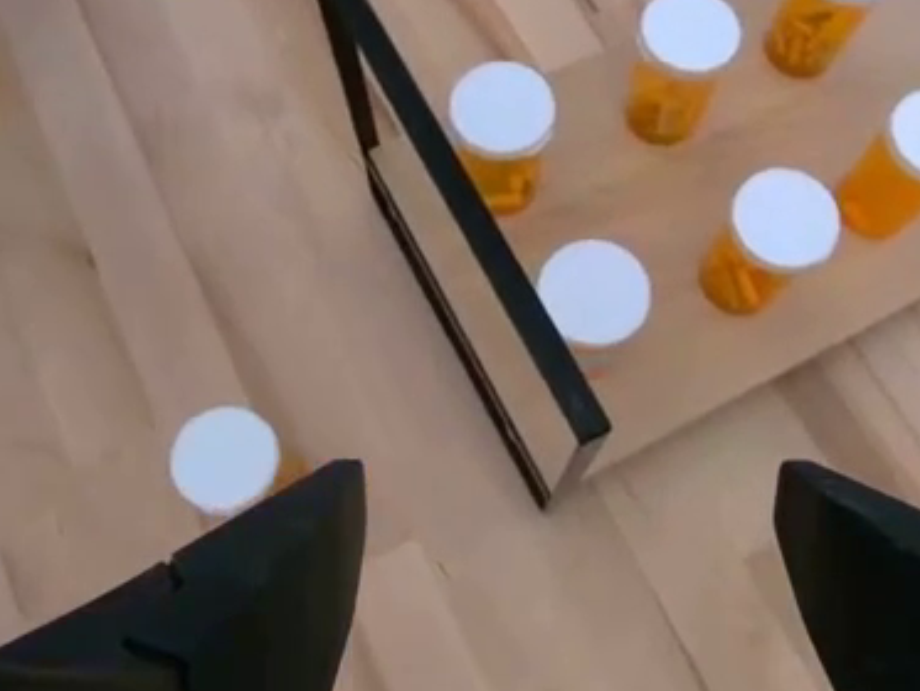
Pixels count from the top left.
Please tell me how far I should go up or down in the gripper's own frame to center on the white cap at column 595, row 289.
Go 0.034 m down.
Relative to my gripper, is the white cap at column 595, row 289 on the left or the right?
I'd say right.
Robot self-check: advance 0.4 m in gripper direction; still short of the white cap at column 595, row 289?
No
